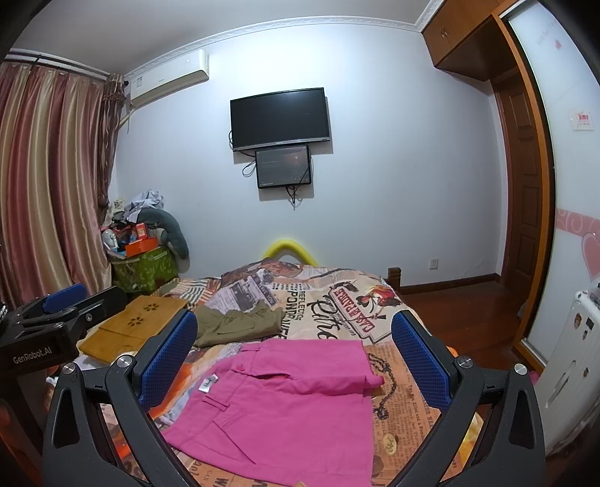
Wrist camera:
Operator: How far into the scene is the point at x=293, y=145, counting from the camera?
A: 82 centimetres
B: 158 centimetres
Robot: B
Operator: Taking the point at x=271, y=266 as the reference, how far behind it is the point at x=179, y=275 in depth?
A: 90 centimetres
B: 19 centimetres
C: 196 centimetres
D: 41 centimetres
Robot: A
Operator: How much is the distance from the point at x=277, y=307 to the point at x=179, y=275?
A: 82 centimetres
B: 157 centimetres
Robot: B
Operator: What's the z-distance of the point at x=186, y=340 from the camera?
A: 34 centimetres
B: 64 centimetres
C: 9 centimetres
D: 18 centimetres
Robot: C
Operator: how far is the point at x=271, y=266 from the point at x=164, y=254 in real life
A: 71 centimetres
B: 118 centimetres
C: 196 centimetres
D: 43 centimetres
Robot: B
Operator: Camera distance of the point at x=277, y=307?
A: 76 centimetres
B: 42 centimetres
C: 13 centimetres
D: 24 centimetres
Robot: A
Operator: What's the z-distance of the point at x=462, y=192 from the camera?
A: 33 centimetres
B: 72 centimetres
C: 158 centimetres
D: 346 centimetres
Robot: C
